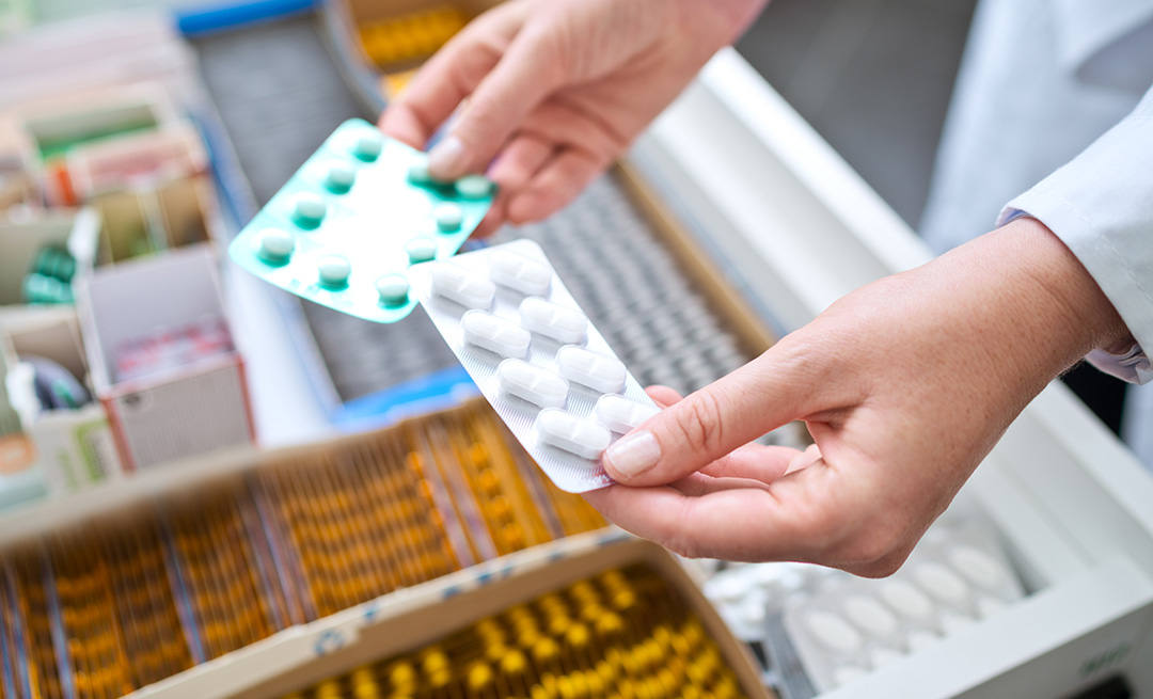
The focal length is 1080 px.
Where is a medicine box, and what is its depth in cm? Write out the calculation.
Pixel: (164, 358)
Endpoints: (142, 260), (188, 455)
Span in the image = √((188 − 142)² + (455 − 260)²) = 200 px
Physical span ≈ 7.7 cm
Depth = focal length × physical span / span in the image = 1080 × 7.7 / 200 = 41.6 cm
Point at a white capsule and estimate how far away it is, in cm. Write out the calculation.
Pixel: (572, 432)
Endpoints: (536, 418), (607, 445)
Span in the image = √((607 − 536)² + (445 − 418)²) = 76 px
Physical span ≈ 1.9 cm
Depth = focal length × physical span / span in the image = 1080 × 1.9 / 76 = 27.0 cm
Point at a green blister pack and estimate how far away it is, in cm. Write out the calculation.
Pixel: (360, 225)
Endpoints: (235, 261), (491, 184)
Span in the image = √((491 − 235)² + (261 − 184)²) = 267 px
Physical span ≈ 8.1 cm
Depth = focal length × physical span / span in the image = 1080 × 8.1 / 267 = 32.8 cm
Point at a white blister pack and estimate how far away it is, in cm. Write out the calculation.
Pixel: (535, 358)
Endpoints: (457, 256), (611, 482)
Span in the image = √((611 − 457)² + (482 − 256)²) = 273 px
Physical span ≈ 7.3 cm
Depth = focal length × physical span / span in the image = 1080 × 7.3 / 273 = 28.9 cm
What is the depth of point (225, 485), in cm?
37.9
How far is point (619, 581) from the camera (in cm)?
36.0
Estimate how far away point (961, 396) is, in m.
0.255
